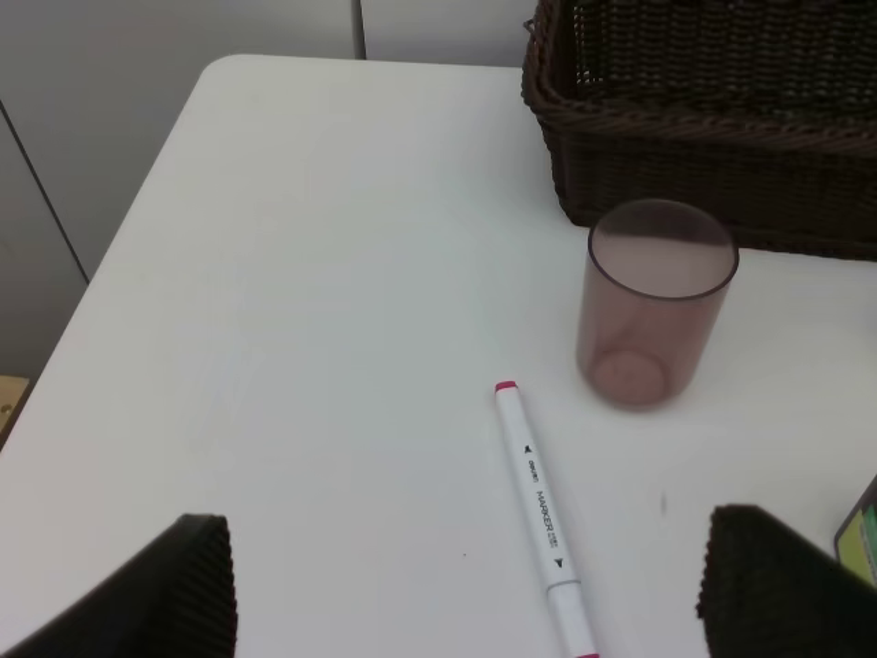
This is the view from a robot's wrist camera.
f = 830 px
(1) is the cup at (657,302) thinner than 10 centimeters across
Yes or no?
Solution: Yes
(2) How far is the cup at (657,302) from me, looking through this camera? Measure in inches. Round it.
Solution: 13
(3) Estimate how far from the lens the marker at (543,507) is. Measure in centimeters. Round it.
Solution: 36
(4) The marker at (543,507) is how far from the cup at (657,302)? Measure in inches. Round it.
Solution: 4
